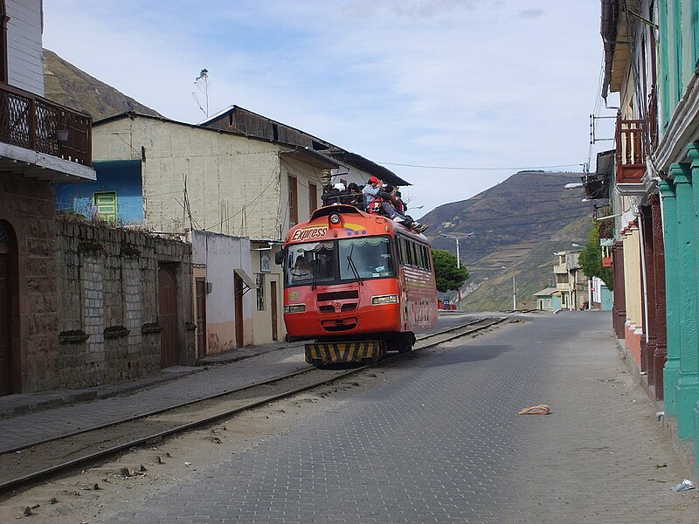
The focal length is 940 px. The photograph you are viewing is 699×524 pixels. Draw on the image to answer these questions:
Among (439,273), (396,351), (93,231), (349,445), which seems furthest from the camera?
(439,273)

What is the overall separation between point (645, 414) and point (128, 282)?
36.9ft

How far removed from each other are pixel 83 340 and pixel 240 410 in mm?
5459

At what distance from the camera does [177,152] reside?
35.2 meters

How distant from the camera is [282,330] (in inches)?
1340

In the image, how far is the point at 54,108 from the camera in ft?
52.9

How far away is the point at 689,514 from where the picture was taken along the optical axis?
723cm

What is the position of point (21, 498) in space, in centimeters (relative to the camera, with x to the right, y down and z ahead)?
(-273, 196, 779)

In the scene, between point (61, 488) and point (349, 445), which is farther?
point (349, 445)

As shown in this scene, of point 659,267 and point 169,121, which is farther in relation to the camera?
point 169,121

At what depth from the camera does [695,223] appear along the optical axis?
8344 mm

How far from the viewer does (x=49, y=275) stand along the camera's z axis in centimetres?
1653

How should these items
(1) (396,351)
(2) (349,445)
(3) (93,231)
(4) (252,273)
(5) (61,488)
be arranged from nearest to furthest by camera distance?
(5) (61,488)
(2) (349,445)
(3) (93,231)
(1) (396,351)
(4) (252,273)

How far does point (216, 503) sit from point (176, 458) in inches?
81.2

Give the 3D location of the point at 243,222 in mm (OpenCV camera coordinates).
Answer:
(-3981, -1491, 35125)

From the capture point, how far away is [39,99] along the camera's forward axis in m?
15.6

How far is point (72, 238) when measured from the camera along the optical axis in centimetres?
1733

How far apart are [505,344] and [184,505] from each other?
21.3 meters

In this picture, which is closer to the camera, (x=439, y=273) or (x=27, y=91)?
(x=27, y=91)

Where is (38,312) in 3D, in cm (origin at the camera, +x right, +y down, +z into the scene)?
(-537, 87, 1614)

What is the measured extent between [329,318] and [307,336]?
775 millimetres

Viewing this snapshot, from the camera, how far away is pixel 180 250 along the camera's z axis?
2328 cm

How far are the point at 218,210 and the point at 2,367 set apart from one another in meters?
20.2
